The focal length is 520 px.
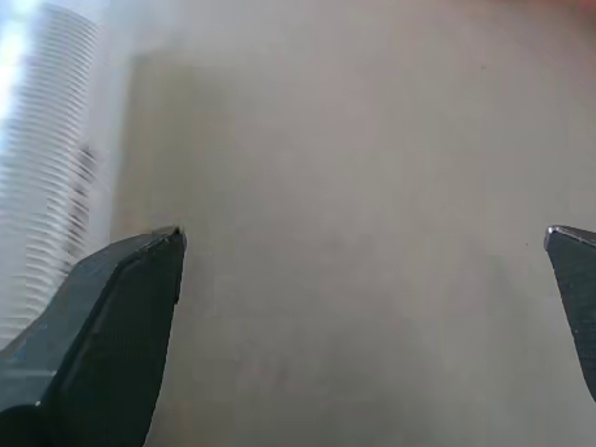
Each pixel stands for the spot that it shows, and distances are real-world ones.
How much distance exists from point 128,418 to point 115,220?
67 mm

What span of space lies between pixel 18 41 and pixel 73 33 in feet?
0.044

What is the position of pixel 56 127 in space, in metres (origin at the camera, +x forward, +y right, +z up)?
(0.122, -0.056, 0.022)

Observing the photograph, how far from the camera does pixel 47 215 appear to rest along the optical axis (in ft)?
0.357

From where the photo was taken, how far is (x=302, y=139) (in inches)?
5.77

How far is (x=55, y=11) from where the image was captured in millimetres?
138

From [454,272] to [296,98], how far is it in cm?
7.1

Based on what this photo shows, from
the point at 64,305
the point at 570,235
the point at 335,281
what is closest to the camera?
the point at 64,305

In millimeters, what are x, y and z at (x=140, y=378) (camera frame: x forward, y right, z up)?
(74, -22, -22)

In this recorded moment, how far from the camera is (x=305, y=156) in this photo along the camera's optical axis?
14.3 centimetres

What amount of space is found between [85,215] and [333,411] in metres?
0.069

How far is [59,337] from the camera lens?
0.205 feet

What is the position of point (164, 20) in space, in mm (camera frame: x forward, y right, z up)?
(170, -44, 67)

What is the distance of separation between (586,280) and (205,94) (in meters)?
0.113

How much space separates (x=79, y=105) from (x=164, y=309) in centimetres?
6.8

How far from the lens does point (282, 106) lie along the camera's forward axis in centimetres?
15.3

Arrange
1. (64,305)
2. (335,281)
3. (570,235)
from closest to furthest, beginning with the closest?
(64,305) → (570,235) → (335,281)

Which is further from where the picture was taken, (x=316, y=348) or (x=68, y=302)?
(x=316, y=348)

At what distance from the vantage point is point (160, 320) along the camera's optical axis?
85 millimetres

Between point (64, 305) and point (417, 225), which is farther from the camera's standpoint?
point (417, 225)

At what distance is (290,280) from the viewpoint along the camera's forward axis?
12.1 centimetres

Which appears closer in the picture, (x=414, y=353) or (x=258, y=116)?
(x=414, y=353)

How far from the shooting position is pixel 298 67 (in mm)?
163
